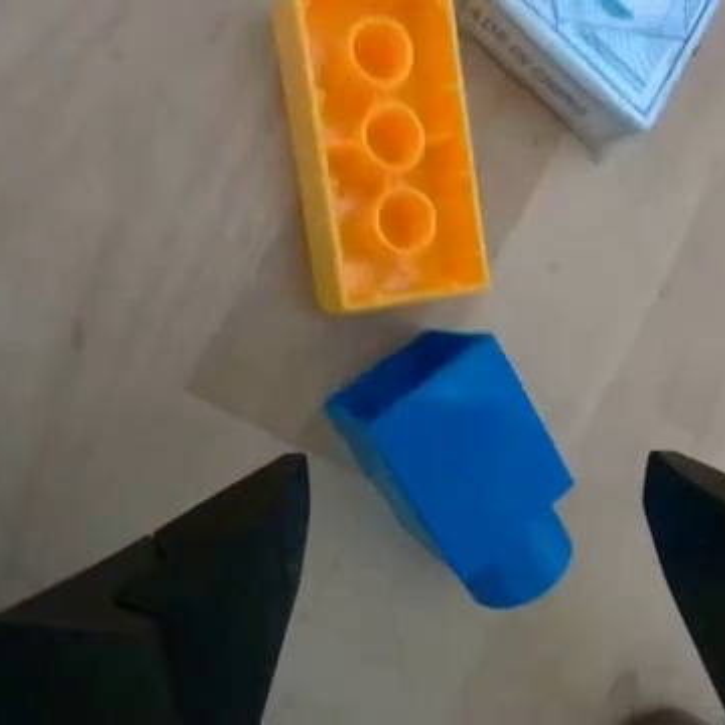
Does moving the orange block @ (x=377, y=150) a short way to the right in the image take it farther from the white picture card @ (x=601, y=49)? No
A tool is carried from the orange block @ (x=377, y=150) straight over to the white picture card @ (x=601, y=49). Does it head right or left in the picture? Right
